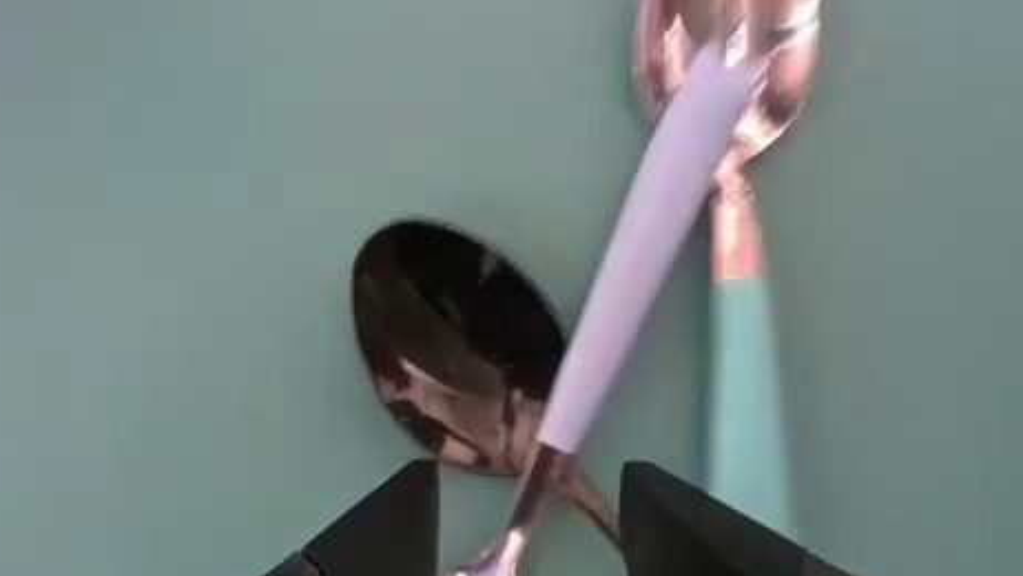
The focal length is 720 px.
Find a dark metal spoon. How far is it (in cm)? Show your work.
Position in the image: (452, 315)
Edges: (356, 313), (552, 382)
Span in pixels = √((552 − 356)² + (382 − 313)²) = 208 px
Real span ≈ 4.0 cm
Depth = focal length × real span ÷ span in pixels = 720 × 4.0 ÷ 208 = 13.8 cm
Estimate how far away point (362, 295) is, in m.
0.136
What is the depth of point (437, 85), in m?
0.152
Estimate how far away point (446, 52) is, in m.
0.153
